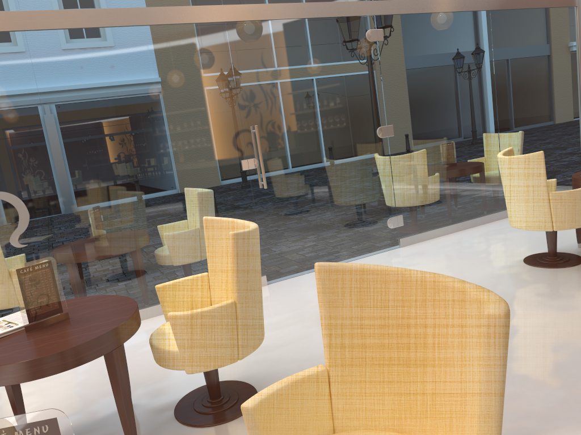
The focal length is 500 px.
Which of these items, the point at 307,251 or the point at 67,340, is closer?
the point at 67,340

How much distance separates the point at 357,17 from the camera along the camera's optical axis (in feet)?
16.8

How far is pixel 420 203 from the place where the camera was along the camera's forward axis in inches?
224

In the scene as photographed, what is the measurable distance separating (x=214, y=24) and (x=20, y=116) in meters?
1.80

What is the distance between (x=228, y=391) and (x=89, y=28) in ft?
10.0

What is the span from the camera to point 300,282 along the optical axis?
16.0 feet

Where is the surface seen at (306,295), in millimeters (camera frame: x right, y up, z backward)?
(144, -699, -4474)

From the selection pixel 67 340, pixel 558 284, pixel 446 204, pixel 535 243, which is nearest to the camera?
pixel 67 340

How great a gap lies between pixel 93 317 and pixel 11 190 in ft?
6.47

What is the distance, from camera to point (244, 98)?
4687 millimetres

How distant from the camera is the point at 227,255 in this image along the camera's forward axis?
3.02 meters

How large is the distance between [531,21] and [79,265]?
19.2ft

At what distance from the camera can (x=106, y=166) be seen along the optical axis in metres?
4.22

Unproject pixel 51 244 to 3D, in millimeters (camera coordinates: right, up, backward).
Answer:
(-1941, -224, -4093)

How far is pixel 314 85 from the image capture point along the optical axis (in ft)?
16.4

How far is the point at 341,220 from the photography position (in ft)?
17.3

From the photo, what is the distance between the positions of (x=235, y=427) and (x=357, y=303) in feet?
4.43

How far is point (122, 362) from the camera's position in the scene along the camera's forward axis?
2367mm

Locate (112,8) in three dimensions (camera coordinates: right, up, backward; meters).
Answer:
(-1.46, 1.71, -4.12)

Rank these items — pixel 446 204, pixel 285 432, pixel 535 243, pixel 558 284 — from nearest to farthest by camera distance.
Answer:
pixel 285 432 < pixel 558 284 < pixel 535 243 < pixel 446 204

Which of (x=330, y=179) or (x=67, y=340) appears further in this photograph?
(x=330, y=179)

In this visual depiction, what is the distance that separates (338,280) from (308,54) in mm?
3751

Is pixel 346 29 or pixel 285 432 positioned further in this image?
pixel 346 29
